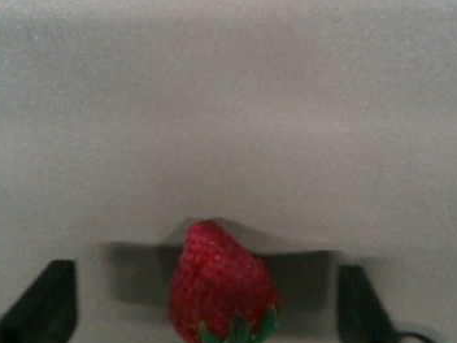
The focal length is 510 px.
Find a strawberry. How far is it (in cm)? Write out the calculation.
Location: (225, 295)
Opposite edges: (172, 289), (275, 289)
Span in pixels = 275 - 172 = 103 px
True span: about 2.9 cm
Depth = focal length * true span / span in pixels = 510 * 2.9 / 103 = 14.4 cm
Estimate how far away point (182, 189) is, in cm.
15.2
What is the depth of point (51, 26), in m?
0.14
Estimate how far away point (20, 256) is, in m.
0.16
